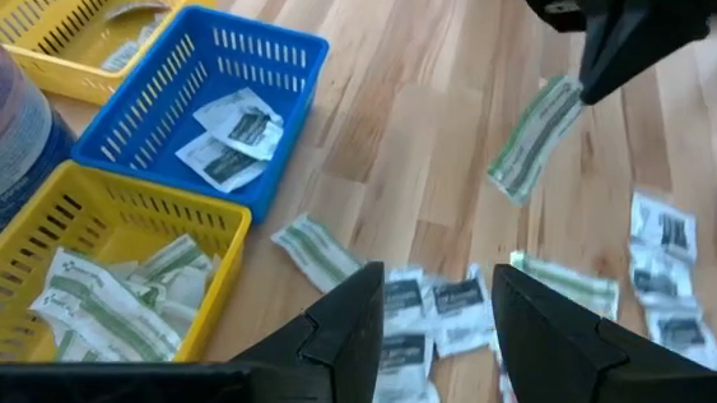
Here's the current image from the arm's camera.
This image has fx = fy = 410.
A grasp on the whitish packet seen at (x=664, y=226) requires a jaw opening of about 0.059 meters.
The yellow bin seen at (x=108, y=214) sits 0.263 meters from the camera.
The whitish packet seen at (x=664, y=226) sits 0.345 meters from the camera.
